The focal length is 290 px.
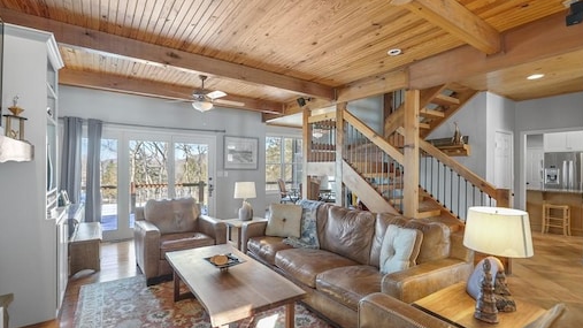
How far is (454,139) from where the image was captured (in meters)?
4.81

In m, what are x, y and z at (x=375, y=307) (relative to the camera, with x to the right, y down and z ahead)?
(0.44, 0.76, 1.54)

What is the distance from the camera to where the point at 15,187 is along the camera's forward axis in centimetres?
222

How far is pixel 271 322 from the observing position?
2.37 meters

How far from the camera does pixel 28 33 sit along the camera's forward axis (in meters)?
2.24

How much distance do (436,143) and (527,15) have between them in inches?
106

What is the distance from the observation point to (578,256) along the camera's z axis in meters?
4.57

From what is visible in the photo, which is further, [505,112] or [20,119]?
[505,112]

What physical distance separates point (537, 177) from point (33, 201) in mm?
9051

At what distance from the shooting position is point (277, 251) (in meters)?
3.09

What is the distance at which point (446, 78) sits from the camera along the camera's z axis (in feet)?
11.0

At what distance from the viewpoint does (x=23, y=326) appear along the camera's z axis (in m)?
2.22

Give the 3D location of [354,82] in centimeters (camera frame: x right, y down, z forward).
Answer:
(94, -123, 444)

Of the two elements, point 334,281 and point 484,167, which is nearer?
point 334,281

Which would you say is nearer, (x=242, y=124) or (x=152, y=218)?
(x=152, y=218)

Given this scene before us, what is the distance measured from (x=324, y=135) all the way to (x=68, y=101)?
4470mm

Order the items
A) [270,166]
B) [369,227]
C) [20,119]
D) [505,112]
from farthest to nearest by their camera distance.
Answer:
[270,166]
[505,112]
[369,227]
[20,119]

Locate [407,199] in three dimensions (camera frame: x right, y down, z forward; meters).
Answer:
(1.46, 0.46, 3.75)

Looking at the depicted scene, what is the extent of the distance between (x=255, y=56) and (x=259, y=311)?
2735 millimetres

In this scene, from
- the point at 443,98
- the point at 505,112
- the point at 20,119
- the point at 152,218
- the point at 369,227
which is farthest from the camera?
the point at 505,112

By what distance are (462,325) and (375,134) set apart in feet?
10.0

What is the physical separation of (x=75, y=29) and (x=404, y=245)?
3.45 metres

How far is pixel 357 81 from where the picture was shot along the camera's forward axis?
14.4ft
